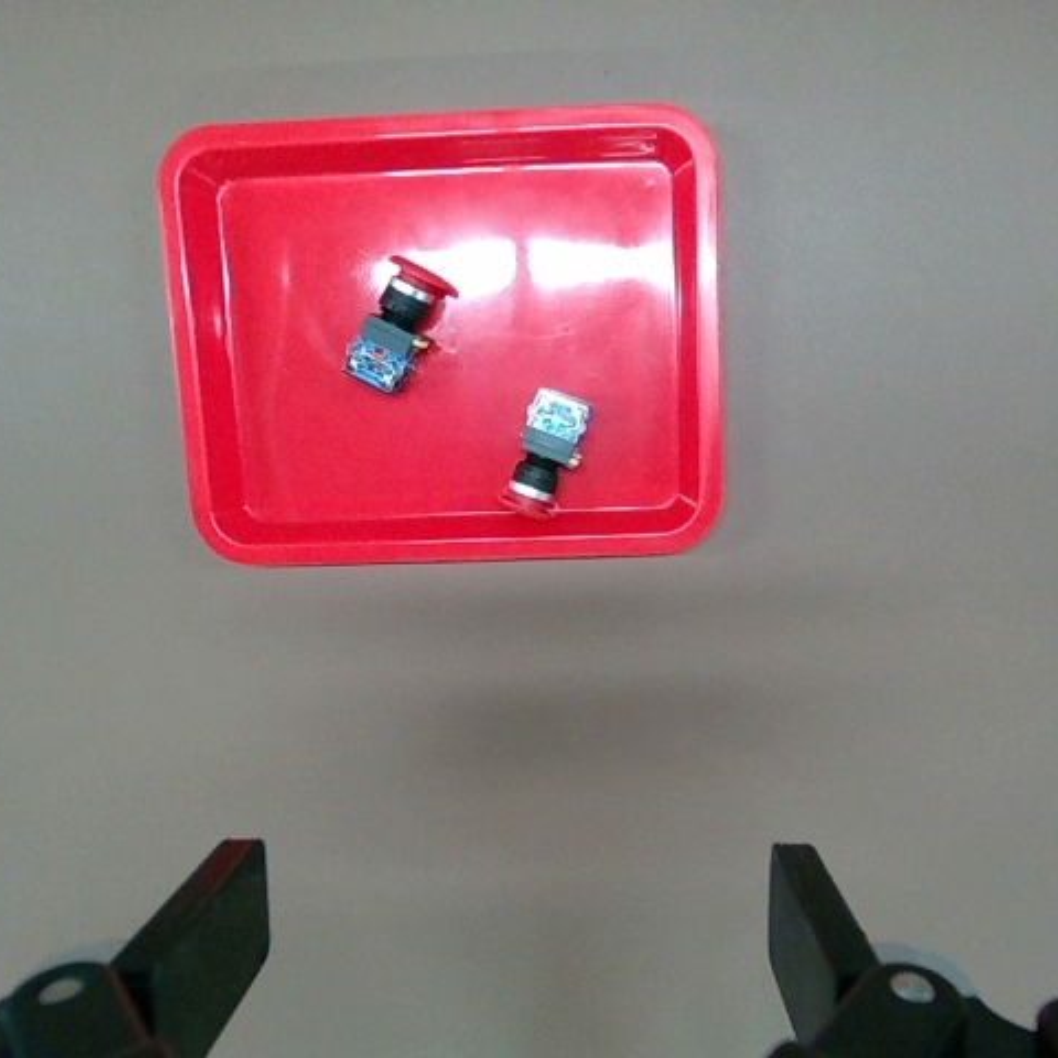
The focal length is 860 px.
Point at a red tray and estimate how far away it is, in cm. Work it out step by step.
Location: (565, 219)
Endpoints: (175, 343), (717, 327)
Size in the image = √((717 − 175)² + (343 − 327)²) = 542 px
True size ≈ 33.0 cm
Distance from the camera = focal length × true size / size in the image = 860 × 33.0 / 542 = 52.4 cm
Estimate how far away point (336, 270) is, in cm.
53.9
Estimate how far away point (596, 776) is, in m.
0.587
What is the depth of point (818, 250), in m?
0.529
